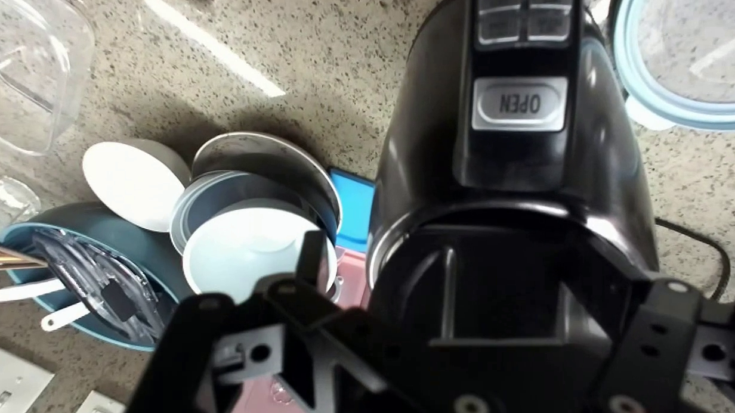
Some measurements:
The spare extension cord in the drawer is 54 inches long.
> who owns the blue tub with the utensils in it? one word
Unknown
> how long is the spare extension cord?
The spare extension cord is 54 inches long.
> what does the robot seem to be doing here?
It seems to be reaching for or handling the black appliance on the counter.
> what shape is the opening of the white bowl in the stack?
The white bowl's opening is round.
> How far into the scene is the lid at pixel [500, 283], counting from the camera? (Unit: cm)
roughly 16 centimeters
